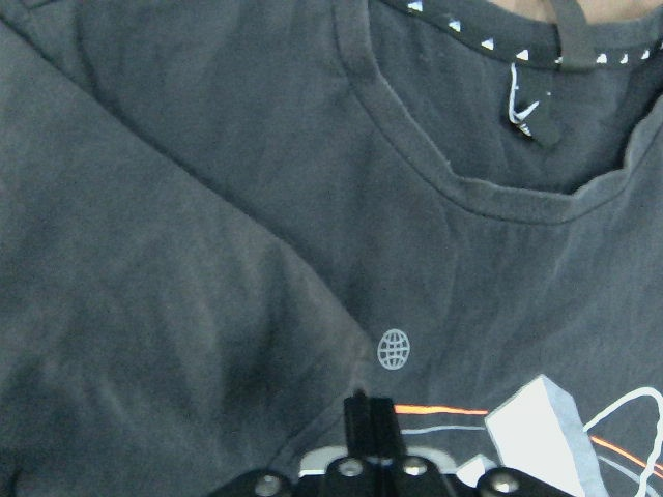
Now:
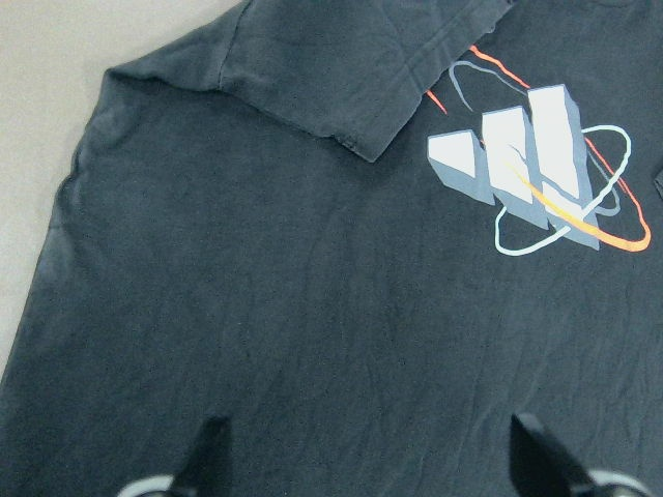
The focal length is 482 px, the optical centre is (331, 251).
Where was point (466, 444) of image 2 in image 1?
out of view
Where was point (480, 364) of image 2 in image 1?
out of view
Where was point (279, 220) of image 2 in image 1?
out of view
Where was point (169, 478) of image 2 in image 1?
out of view
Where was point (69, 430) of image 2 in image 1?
out of view
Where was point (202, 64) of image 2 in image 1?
out of view
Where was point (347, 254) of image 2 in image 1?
out of view
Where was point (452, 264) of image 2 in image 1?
out of view
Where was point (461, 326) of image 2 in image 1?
out of view
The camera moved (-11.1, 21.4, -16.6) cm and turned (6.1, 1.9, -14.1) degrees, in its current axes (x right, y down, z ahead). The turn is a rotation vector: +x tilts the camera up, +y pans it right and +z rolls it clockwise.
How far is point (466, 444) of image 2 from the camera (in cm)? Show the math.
Match in image 1: out of view, so can't triangulate
Depth ≈ 34.6 cm
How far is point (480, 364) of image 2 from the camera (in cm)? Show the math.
Match in image 1: out of view, so can't triangulate
Depth ≈ 35.8 cm
